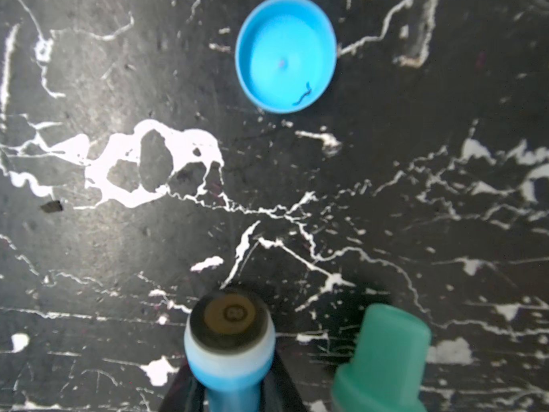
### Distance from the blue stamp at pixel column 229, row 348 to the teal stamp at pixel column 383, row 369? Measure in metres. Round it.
Approximately 0.05 metres.

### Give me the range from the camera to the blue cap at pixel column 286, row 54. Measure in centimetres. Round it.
It's roughly 8 centimetres from the lens.

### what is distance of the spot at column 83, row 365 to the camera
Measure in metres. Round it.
Roughly 0.09 metres from the viewpoint.

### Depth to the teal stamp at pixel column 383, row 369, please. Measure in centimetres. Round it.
I'd estimate 8 centimetres.

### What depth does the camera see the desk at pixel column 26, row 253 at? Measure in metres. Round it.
Somewhere near 0.08 metres.

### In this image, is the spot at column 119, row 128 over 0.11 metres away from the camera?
no

